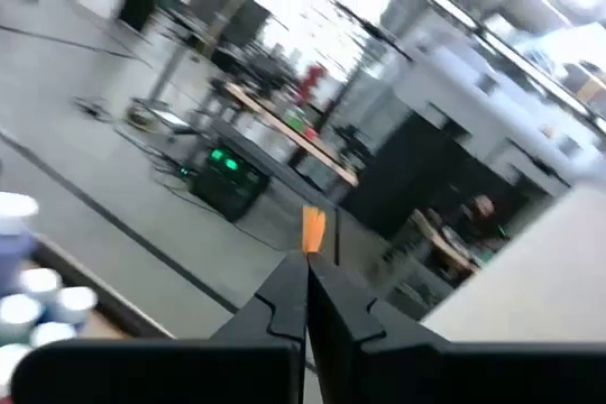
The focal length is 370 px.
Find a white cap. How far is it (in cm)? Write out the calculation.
Pixel: (10, 208)
Edges: (8, 235), (11, 193)
Apparent size = √((11 − 8)² + (235 − 193)²) = 42 px
Actual size ≈ 3.2 cm
Depth = focal length × actual size ÷ apparent size = 370 × 3.2 ÷ 42 = 28.2 cm
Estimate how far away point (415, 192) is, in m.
3.73
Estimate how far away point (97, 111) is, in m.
2.97
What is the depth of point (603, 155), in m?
3.52
